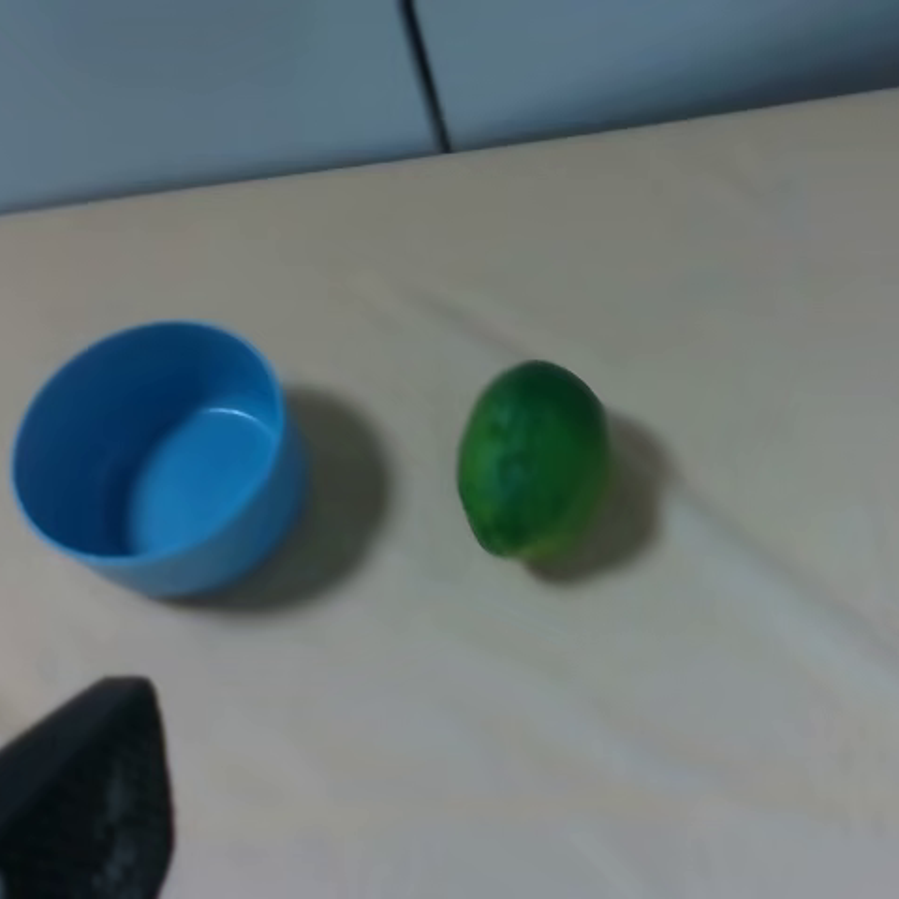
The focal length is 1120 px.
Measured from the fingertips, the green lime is 0.315m away.
